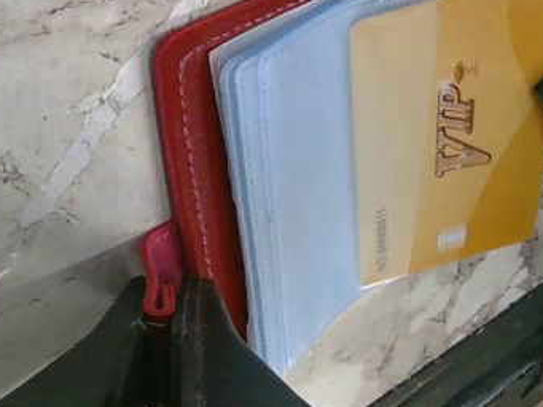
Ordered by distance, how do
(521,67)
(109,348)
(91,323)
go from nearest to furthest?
(109,348)
(91,323)
(521,67)

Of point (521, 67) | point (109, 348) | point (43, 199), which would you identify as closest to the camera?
point (109, 348)

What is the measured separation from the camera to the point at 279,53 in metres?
0.14

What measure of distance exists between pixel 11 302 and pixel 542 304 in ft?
1.09

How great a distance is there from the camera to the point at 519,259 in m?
0.33

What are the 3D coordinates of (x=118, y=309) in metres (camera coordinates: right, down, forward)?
(-0.027, 0.018, 0.118)

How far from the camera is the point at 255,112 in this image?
13.7 cm

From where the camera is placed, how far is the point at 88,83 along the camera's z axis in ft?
0.38

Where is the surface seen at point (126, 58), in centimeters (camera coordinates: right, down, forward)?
(-2.6, -2.6, 11.9)

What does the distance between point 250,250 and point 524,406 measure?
1.188 ft

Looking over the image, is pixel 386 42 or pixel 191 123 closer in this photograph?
pixel 191 123

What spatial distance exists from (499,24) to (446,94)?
1.9cm

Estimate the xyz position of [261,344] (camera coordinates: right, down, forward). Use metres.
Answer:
(-0.003, 0.034, 0.167)

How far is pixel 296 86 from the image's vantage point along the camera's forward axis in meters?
0.14

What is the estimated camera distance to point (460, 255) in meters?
0.20

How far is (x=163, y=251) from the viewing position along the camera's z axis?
0.14m

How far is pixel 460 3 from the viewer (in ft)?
0.52

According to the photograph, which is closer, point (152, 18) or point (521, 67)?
point (152, 18)

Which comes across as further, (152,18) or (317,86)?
(317,86)

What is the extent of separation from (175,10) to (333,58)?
40 millimetres

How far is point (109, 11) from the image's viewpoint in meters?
0.11

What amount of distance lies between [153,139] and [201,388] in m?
0.06

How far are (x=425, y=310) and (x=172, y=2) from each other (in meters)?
0.19
